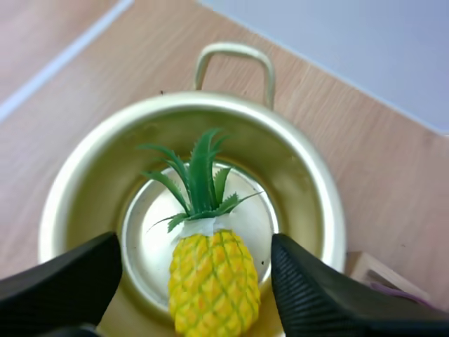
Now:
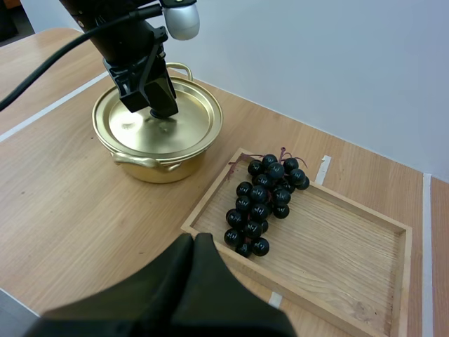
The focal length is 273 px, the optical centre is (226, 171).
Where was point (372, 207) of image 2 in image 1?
out of view
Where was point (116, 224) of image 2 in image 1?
out of view
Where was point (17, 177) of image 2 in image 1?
out of view
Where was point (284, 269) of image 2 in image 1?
out of view
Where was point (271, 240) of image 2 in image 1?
out of view
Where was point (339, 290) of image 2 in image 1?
out of view
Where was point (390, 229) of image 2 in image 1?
out of view
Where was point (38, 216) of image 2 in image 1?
out of view
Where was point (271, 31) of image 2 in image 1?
out of view
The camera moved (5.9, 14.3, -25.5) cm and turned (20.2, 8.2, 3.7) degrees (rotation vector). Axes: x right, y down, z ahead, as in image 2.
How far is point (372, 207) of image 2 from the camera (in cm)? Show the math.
Same point in image 1: out of view, so can't triangulate
Depth ≈ 40.5 cm
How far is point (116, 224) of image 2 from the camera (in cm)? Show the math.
Same point in image 1: out of view, so can't triangulate
Depth ≈ 33.9 cm
